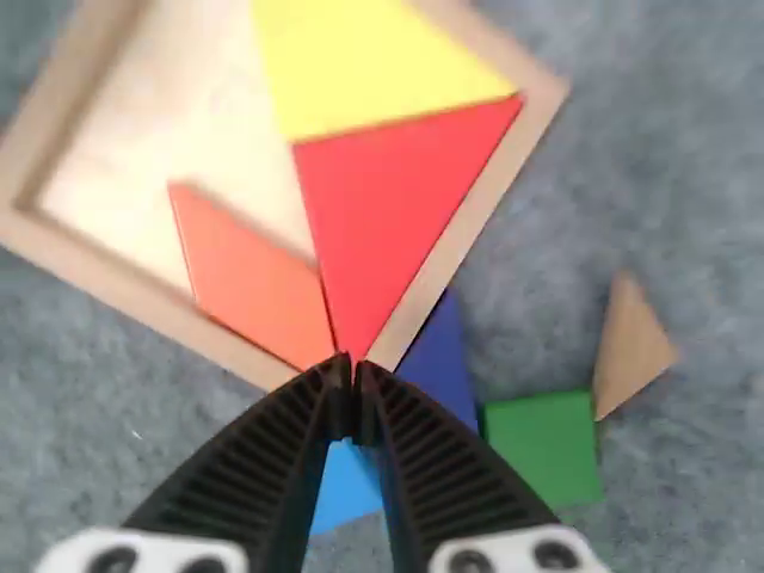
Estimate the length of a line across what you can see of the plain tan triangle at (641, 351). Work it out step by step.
Physical span ≈ 2.5 cm
Edges: (600, 343), (676, 358)
Apparent span = √((676 - 600)² + (358 - 343)²) = 77 px
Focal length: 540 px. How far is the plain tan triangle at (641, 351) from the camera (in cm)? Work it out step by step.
Distance = focal length × physical span / apparent span = 540 × 2.5 / 77 = 17.5 cm
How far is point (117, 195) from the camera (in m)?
0.152
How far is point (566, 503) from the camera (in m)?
0.172
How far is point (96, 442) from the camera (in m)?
0.159
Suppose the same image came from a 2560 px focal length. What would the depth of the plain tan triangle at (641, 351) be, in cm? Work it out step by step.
Distance = focal length × physical span / apparent span = 2560 × 2.5 / 77 = 83.1 cm
